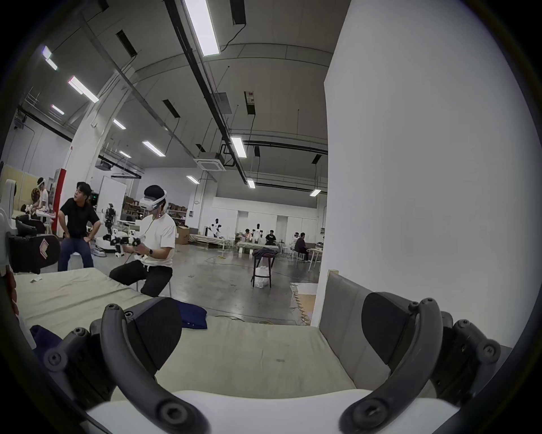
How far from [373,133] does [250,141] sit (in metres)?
4.382

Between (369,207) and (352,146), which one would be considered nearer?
(369,207)

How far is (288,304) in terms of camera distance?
2237 millimetres

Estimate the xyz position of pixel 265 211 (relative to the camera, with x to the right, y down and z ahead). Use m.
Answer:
(-0.327, -0.329, 8.906)

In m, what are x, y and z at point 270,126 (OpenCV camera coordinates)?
(-0.033, -3.710, 5.916)

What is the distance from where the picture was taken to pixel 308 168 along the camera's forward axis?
30.539 ft

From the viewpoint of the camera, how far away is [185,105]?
15.094 ft

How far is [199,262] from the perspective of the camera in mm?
4140

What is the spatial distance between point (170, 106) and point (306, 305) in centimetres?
764.8

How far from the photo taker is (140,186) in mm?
8950

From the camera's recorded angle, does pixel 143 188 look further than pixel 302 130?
Yes

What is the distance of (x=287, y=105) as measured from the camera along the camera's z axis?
15.348 feet

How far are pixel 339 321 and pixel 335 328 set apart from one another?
5.9 cm

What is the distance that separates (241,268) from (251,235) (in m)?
4.314

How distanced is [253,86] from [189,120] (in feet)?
11.178

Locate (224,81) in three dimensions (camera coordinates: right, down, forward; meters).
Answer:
(-1.437, -4.209, 3.685)

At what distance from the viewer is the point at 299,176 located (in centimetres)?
1024.3

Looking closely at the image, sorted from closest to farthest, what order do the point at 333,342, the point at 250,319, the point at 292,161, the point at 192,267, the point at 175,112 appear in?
the point at 333,342 < the point at 250,319 < the point at 192,267 < the point at 175,112 < the point at 292,161

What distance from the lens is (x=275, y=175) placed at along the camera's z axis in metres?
10.128

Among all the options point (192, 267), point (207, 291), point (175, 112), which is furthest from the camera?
point (175, 112)

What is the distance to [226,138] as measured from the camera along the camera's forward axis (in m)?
4.305

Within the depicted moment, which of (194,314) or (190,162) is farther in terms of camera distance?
(190,162)

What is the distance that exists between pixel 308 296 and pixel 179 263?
10.616 ft
